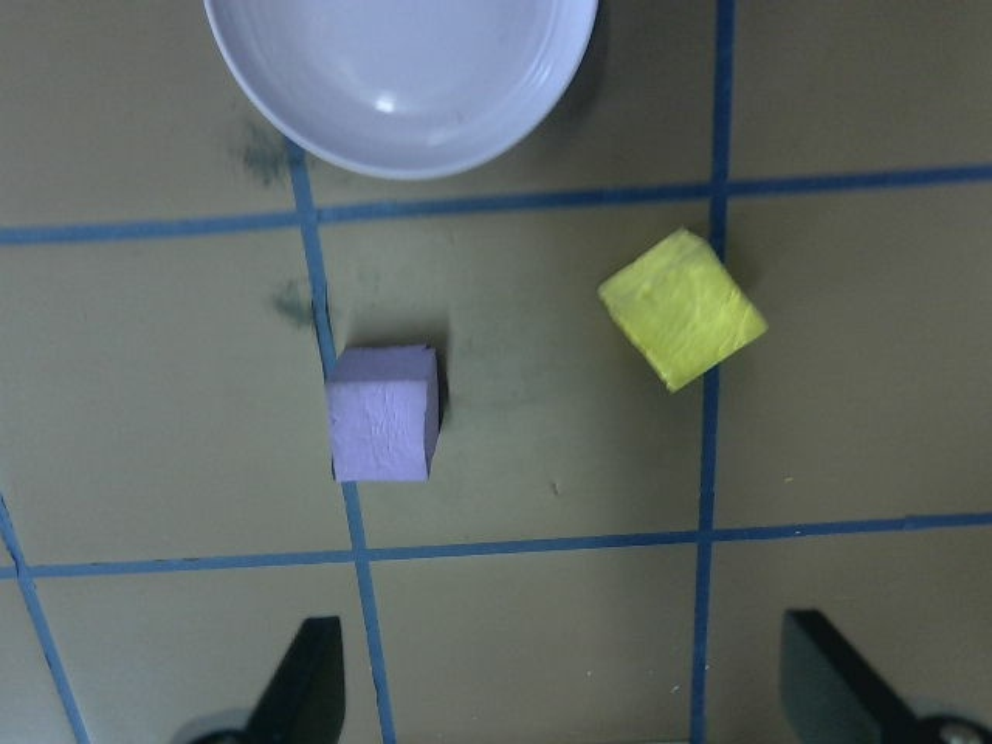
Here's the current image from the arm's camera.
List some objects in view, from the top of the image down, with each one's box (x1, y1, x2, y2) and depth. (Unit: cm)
- white plate: [205, 0, 597, 178], 39.0 cm
- yellow cube: [598, 229, 767, 392], 37.7 cm
- purple cube: [326, 346, 439, 482], 39.6 cm

